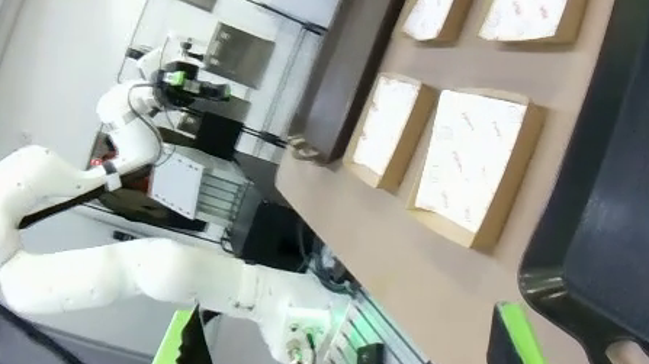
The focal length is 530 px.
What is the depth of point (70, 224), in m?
3.961
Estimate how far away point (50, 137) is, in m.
3.928
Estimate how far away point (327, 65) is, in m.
1.060
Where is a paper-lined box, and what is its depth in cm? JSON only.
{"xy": [399, 105], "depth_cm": 68.6}
